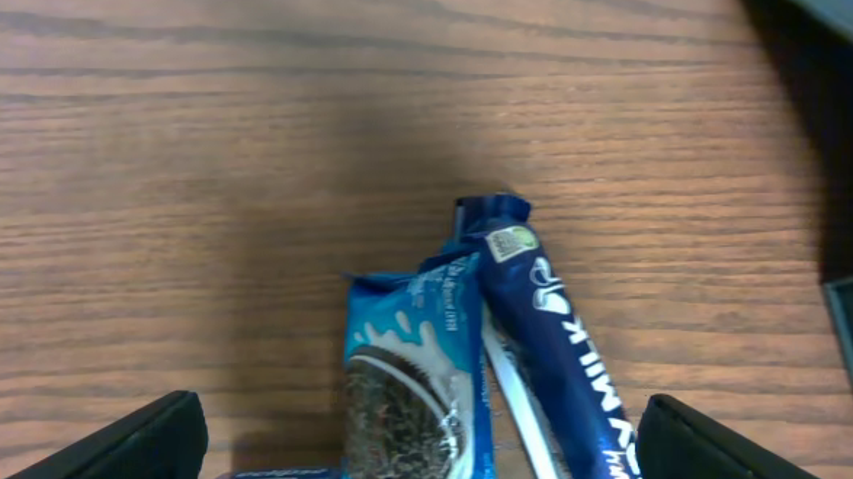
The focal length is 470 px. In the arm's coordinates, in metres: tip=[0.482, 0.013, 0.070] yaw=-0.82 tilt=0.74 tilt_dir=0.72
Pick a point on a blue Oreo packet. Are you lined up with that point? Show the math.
Blue Oreo packet: at (414, 396)
Spot straight below the gripper: (409, 410)
Gap right in the image ~ 0.001 m
Gap up in the image ~ 0.004 m
Image right, in the arm's axes = (cos(yaw), sin(yaw)) = (cos(-0.82), sin(-0.82)) = (0.682, -0.731)
Image up, in the arm's axes = (-sin(yaw), cos(yaw)) = (0.731, 0.682)
Move = gap right * image right + gap up * image up = 0.001 * (0.682, -0.731) + 0.004 * (0.731, 0.682) = (0.004, 0.002) m
Target = tip + move = (0.482, 0.013) + (0.004, 0.002) = (0.486, 0.015) m
Distance to move = sqrt(0.004**2 + 0.002**2) = 0.004 m
Lined up (within 0.02 m)? 0.004 < 0.02, so yes
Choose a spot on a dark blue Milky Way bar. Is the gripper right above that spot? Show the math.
Dark blue Milky Way bar: at (560, 369)
Spot straight below the gripper: (409, 410)
Gap right in the image ~ 0.048 m
Gap up in the image ~ 0.013 m
Image right, in the arm's axes = (cos(yaw), sin(yaw)) = (cos(-0.82), sin(-0.82)) = (0.682, -0.731)
Image up, in the arm's axes = (-sin(yaw), cos(yaw)) = (0.731, 0.682)
Move = gap right * image right + gap up * image up = 0.048 * (0.682, -0.731) + 0.013 * (0.731, 0.682) = (0.042, -0.026) m
Target = tip + move = (0.482, 0.013) + (0.042, -0.026) = (0.524, -0.013) m
Distance to move = sqrt(0.042**2 + (-0.026)**2) = 0.049 m
Lined up (within 0.02 m)? 0.049 >= 0.02, so no
